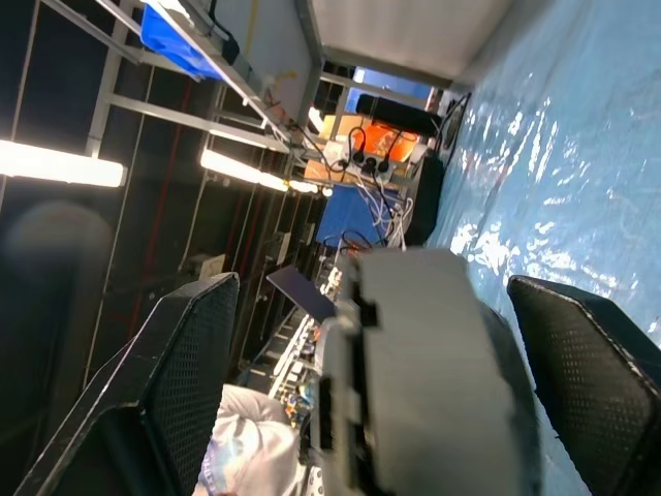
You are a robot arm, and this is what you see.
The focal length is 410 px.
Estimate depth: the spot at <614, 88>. 28.3 centimetres, roughly.
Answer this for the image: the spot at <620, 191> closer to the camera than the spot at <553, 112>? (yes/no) Yes.
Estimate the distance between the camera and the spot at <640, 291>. Somewhere near 19.7 centimetres.
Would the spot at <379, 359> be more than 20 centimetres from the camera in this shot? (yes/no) No.
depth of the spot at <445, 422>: Close to 7.3 centimetres.
